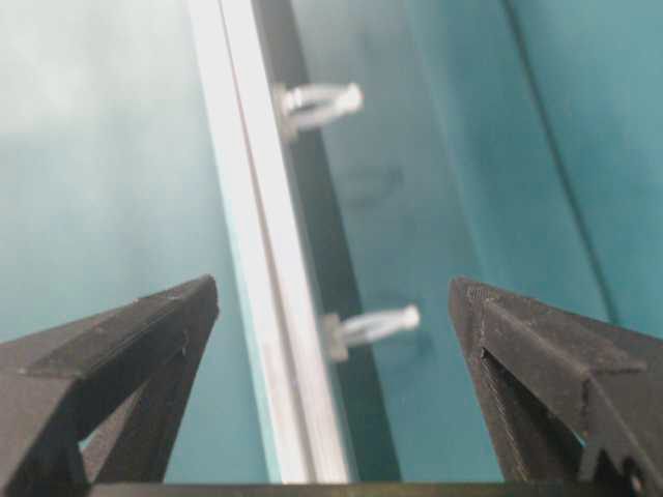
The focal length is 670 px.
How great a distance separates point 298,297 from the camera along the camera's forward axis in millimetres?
338

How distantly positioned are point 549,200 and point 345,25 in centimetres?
16.7

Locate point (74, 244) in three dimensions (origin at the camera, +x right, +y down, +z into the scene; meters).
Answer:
(-0.148, -0.008, 0.393)

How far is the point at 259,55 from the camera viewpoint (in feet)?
1.239

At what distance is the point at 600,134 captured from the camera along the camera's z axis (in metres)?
0.388

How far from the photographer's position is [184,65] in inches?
16.63

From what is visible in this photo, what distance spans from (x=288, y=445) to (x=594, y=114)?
256 mm

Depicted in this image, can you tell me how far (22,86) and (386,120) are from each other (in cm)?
23.3

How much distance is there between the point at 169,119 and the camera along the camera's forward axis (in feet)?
1.353

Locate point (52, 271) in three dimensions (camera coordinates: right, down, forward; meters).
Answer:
(-0.159, 0.008, 0.389)

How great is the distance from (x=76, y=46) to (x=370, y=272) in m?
0.243

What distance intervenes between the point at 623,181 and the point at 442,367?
0.484 feet

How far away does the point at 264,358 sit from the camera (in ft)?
1.073

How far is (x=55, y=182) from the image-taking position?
1.334 ft

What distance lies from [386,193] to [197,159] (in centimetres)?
11.5

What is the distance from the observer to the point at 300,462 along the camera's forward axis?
12.39 inches

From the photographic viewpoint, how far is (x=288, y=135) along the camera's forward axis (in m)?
0.385

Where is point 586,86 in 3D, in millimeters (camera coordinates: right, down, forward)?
(154, -102, 398)
